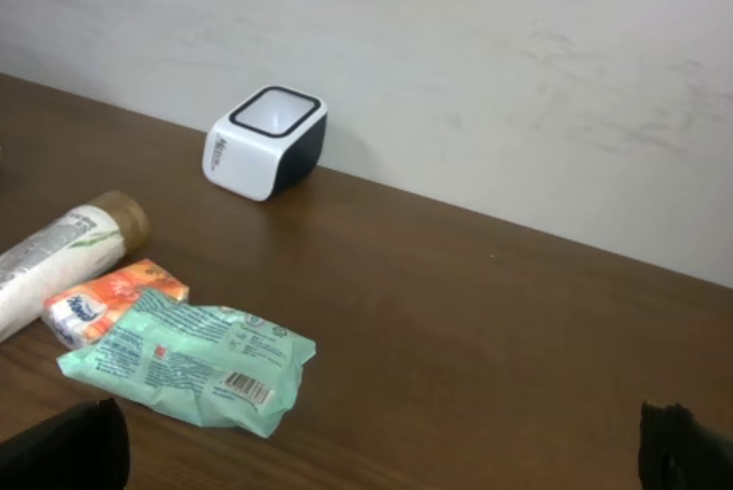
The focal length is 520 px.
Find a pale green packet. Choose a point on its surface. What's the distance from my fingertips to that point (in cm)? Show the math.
Where the fingertips would meet: at (368, 435), depth ≈ 9.5 cm
Pale green packet: at (201, 360), depth ≈ 29.0 cm
Forward = object depth - fingertip depth = 29.0 - 9.5 = 19.5 cm
Right of the fingertips ≈ -9.3 cm
Down from the fingertips ≈ 3.0 cm
Distance = sqrt(forward^2 + right^2 + down^2) = sqrt(19.5^2 + (-9.3)^2 + 3.0^2) = 21.8 cm
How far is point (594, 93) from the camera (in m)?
0.526
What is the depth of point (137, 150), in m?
0.588
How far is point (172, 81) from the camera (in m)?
0.659
